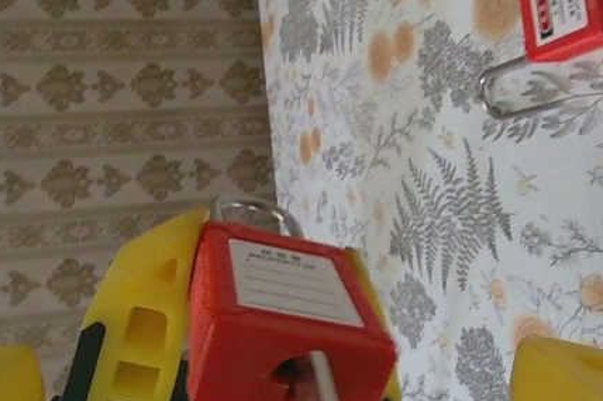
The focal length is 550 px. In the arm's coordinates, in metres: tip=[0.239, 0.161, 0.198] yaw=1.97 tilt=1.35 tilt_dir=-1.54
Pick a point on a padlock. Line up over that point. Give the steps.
Padlock: pixel (276, 297)
Where the gripper would land: (314, 361)
Offset right in the picture: about -0.017 m
Offset up in the picture: about 0.005 m
Picture right, in the arm's axes = (cos(yaw), sin(yaw)) = (cos(1.97), sin(1.97)) = (-0.389, 0.921)
Picture up, in the arm's axes = (-sin(yaw), cos(yaw)) = (-0.921, -0.389)
Move = offset right * picture right + offset up * picture up = -0.017 * (-0.389, 0.921) + 0.005 * (-0.921, -0.389) = (0.002, -0.018) m
Target = tip + move = (0.239, 0.161) + (0.002, -0.018) = (0.241, 0.143) m
Distance to move = sqrt(0.002^2 + (-0.018)^2) = 0.018 m
Lined up before the move (within 0.02 m)? 0.018 < 0.02, so yes
